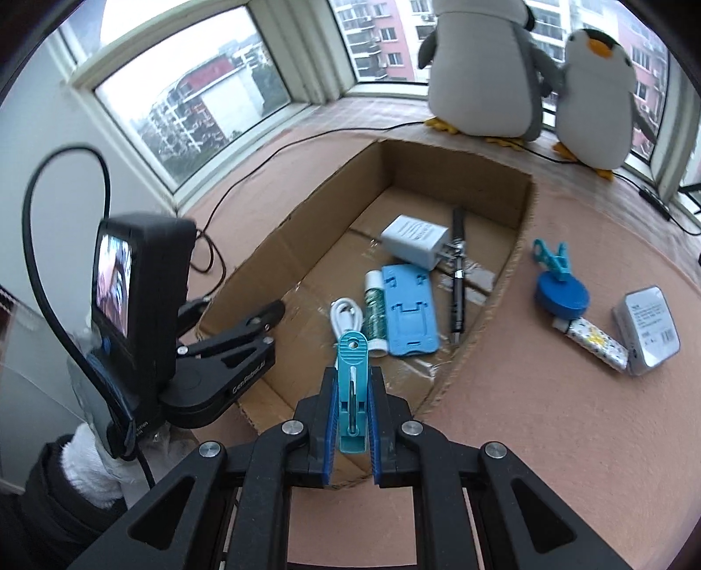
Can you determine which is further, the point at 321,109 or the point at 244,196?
the point at 321,109

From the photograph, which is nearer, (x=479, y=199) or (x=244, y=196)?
(x=479, y=199)

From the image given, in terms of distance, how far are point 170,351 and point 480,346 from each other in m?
0.199

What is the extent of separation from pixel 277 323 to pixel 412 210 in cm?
17.1

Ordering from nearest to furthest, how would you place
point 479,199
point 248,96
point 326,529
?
point 326,529 < point 479,199 < point 248,96

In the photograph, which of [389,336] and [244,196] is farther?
[244,196]

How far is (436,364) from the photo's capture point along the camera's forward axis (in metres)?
0.180

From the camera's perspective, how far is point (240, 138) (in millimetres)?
492

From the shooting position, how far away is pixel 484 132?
0.307 meters

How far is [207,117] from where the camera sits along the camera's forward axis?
1.392ft

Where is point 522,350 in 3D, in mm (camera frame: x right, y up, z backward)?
(130, -47, -171)

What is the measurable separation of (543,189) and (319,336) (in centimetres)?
29.6

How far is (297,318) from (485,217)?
7.96 inches

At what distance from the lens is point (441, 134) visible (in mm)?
350

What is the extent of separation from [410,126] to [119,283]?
44.0 cm

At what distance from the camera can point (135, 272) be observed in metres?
0.081

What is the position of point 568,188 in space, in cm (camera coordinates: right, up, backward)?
(27.0, 12.7, -24.0)

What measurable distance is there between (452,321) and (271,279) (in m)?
0.154

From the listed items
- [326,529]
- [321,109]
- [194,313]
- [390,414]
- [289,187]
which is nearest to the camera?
[390,414]

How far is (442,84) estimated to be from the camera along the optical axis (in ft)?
0.952

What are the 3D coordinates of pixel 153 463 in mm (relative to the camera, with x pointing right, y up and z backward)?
(-104, -90, -90)

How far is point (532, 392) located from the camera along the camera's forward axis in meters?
0.153

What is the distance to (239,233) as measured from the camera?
33.8 cm
